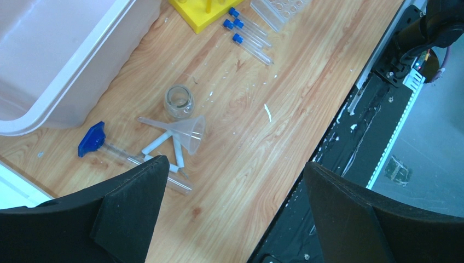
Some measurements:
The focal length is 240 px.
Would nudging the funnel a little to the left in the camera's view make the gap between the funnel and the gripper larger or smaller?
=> larger
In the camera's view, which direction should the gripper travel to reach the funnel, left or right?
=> left
